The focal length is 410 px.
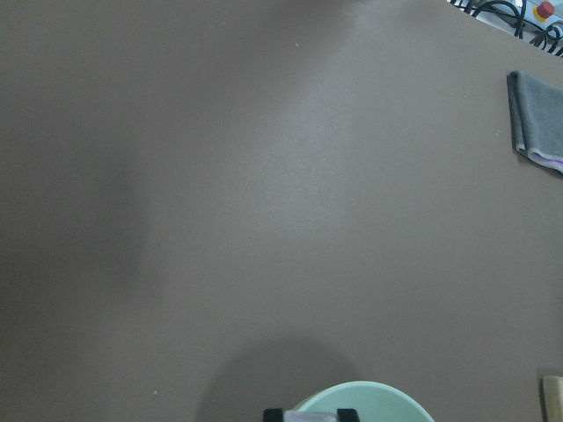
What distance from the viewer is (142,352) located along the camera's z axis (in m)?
0.264

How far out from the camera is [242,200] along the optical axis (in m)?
0.324

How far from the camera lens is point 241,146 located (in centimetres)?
34.0

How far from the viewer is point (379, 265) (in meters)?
0.351

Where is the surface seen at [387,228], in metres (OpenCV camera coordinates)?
(0.095, 0.013, 0.367)

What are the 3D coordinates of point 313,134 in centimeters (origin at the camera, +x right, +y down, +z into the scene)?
(2.9, -7.2, 37.1)

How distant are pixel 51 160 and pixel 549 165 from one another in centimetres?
50.9

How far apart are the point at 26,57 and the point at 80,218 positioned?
0.130 m

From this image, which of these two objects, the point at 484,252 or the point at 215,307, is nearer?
the point at 215,307

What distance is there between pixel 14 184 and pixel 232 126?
0.163 meters

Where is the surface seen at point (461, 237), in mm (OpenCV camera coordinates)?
(173, 24, 396)

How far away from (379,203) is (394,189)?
25 millimetres

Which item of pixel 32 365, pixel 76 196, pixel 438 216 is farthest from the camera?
pixel 438 216

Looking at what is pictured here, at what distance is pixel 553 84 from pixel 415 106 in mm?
256

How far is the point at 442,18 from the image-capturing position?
501mm

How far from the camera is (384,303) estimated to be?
1.119 ft

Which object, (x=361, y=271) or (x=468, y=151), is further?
(x=468, y=151)

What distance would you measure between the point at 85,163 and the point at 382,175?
252mm

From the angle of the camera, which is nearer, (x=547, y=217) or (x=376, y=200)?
(x=376, y=200)

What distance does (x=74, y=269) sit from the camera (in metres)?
0.265

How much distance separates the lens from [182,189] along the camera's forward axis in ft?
1.015

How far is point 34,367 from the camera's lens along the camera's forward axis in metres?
0.241

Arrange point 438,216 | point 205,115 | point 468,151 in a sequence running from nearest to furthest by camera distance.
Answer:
point 205,115
point 438,216
point 468,151
